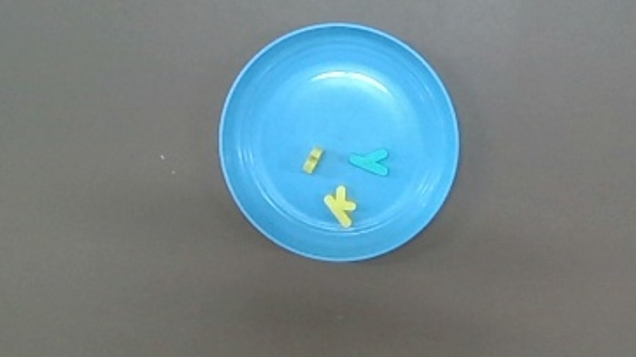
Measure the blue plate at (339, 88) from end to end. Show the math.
Actual span ≈ 19.7 cm
Endpoints: (219, 141), (458, 141)
Span in the image = 458 - 219 = 239 px
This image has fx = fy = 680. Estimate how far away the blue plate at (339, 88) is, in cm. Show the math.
Distance from the camera = focal length * actual span / span in the image = 680 * 19.7 / 239 = 56.1 cm
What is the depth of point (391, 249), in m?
0.569
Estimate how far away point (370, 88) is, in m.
0.573
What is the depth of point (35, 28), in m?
0.572
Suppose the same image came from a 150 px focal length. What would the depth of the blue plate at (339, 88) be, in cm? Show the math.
Distance from the camera = focal length * actual span / span in the image = 150 * 19.7 / 239 = 12.4 cm
